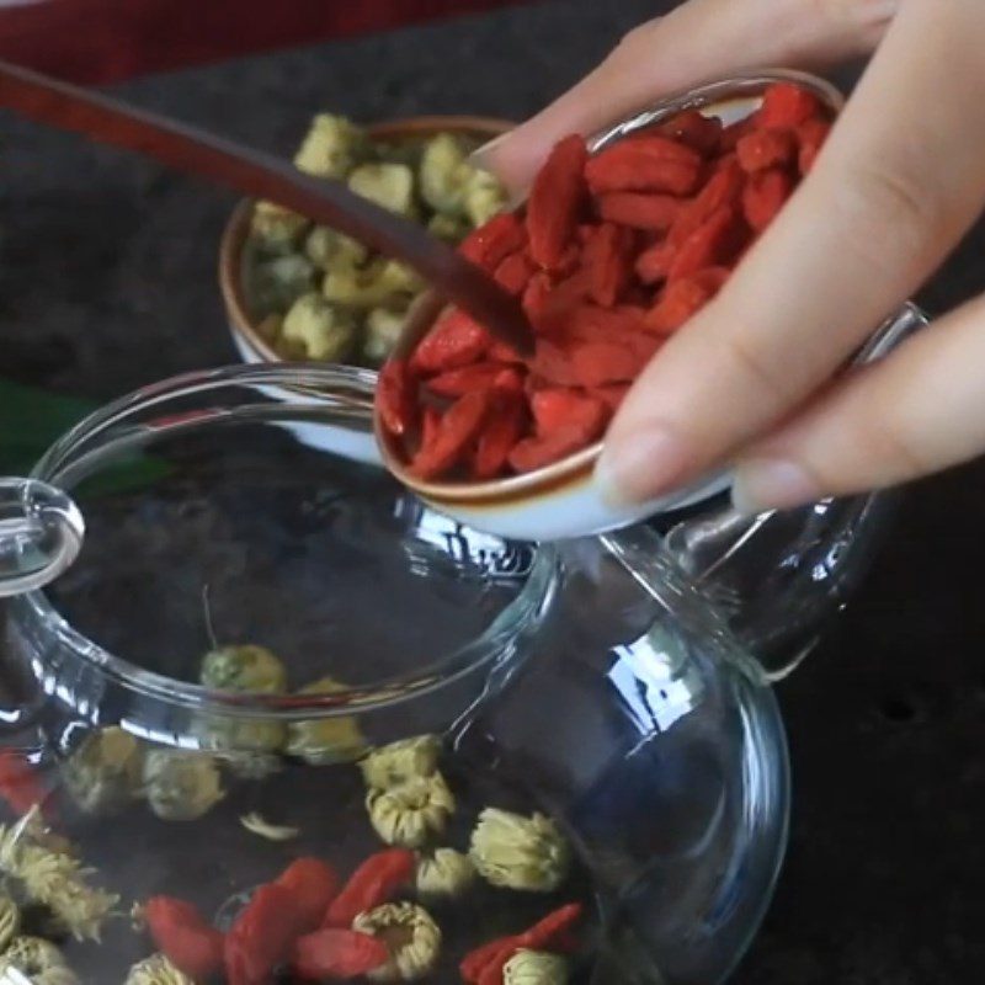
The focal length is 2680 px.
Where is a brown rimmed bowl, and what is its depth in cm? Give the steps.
Position in the image: (244, 214)
Edges: (227, 305), (478, 116)
Size in the image = sqrt((478 - 227)**2 + (305 - 116)**2) = 314 px
Real size ~ 5.8 cm
Depth = focal length * real size / size in the image = 2680 * 5.8 / 314 = 49.5 cm
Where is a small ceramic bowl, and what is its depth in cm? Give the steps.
Position in the image: (573, 477)
Edges: (506, 536), (757, 74)
Size in the image = sqrt((757 - 506)**2 + (536 - 74)**2) = 526 px
Real size ~ 7.1 cm
Depth = focal length * real size / size in the image = 2680 * 7.1 / 526 = 36.2 cm
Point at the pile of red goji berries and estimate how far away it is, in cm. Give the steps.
Position in the image: (595, 286)
Edges: (410, 463), (802, 90)
Size in the image = sqrt((802 - 410)**2 + (463 - 90)**2) = 541 px
Real size ~ 7.5 cm
Depth = focal length * real size / size in the image = 2680 * 7.5 / 541 = 37.2 cm
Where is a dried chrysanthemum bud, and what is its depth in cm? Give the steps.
Position in the image: (520, 851)
Edges: (472, 832), (568, 868)
Size in the image = sqrt((568 - 472)**2 + (868 - 832)**2) = 103 px
Real size ~ 1.5 cm
Depth = focal length * real size / size in the image = 2680 * 1.5 / 103 = 39.0 cm
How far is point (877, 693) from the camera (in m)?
0.447
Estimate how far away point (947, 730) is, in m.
0.442
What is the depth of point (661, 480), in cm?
34.2
